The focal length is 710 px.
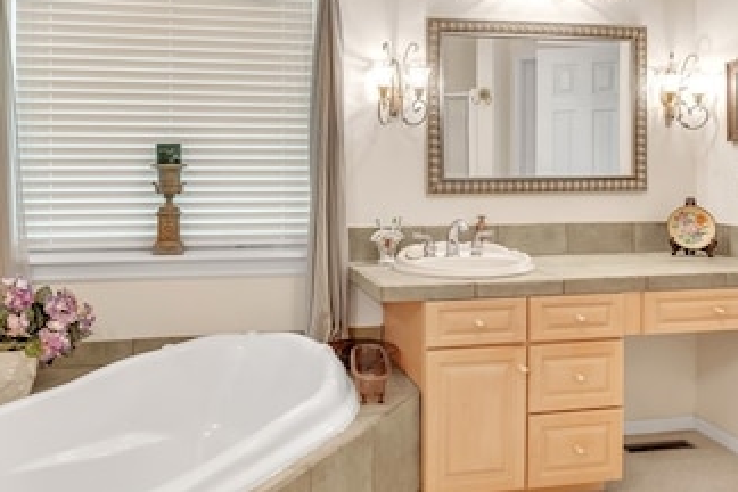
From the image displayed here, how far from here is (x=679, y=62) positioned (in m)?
3.27

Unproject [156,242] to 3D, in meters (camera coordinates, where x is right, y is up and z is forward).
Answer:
(-0.86, 0.02, 2.83)

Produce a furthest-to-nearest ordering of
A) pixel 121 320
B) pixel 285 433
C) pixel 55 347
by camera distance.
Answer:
1. pixel 121 320
2. pixel 55 347
3. pixel 285 433

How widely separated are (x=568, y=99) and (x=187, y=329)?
6.28ft

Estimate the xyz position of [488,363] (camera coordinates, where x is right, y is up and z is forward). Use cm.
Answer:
(41, -40, 255)

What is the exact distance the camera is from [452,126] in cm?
303

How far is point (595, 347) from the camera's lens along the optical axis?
2.66 meters

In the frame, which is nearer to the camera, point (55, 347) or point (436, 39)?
point (55, 347)

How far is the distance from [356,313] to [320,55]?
41.8 inches

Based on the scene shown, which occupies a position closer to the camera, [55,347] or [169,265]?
[55,347]

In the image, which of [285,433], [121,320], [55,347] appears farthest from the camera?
[121,320]

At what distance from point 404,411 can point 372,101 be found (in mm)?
1255

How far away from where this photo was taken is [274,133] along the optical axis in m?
2.88

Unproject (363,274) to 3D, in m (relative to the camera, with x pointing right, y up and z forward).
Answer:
(-0.03, -0.10, 2.71)

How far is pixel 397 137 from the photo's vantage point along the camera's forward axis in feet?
9.77

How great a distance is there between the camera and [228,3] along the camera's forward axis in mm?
2779

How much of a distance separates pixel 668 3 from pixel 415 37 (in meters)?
1.23

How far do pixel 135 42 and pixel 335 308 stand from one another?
4.33ft

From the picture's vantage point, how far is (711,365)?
338cm

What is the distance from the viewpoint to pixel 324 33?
9.03 feet

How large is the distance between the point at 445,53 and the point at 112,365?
1.81 meters

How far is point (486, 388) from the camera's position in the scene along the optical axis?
2.56m

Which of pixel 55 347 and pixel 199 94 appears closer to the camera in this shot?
pixel 55 347
